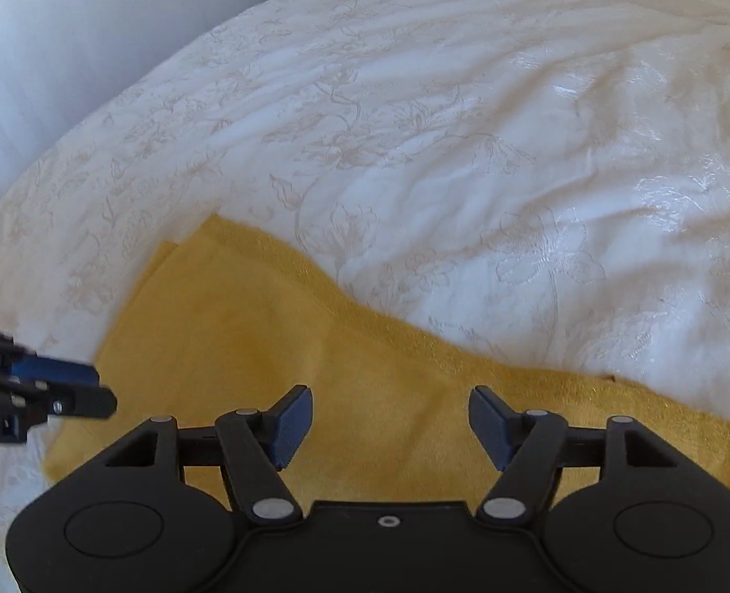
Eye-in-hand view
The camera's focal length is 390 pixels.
(1) Which of pixel (449, 334) and pixel (395, 97) is at the front, depth-wise? Tell me briefly.
Solution: Going with pixel (449, 334).
(2) Check whether pixel (459, 308) lies at a greater depth than pixel (72, 293). (yes/no)
Solution: No
(3) For this image, determine the depth of pixel (409, 155). Tell me briefly.
Solution: I'd estimate 270 millimeters.
